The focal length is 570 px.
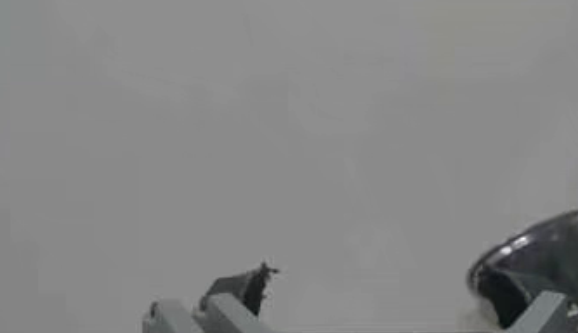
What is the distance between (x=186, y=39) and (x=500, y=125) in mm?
395

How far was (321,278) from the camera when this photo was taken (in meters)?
0.698

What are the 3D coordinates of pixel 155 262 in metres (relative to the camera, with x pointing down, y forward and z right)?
(0.112, 0.695, -0.155)

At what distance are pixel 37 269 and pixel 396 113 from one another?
0.458 meters

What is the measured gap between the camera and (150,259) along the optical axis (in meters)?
0.694

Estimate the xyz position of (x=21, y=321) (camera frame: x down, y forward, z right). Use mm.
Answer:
(178, 696, -306)

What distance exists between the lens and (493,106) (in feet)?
2.255

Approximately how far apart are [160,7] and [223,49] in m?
0.086

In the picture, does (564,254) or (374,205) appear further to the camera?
(374,205)

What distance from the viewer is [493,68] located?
0.685 meters

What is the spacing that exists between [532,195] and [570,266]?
0.686ft

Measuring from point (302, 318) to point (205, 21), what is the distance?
37.3 centimetres

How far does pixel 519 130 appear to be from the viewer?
0.689 meters

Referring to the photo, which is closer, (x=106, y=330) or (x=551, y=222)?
(x=551, y=222)

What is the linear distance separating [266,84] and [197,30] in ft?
0.335

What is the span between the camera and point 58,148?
0.684 m

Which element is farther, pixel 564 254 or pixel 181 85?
pixel 181 85

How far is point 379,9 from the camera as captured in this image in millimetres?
680

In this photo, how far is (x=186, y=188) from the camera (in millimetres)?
690

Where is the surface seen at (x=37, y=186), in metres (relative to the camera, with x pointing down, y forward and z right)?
(0.022, 0.687, -0.287)

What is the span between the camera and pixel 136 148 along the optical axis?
2.251 feet
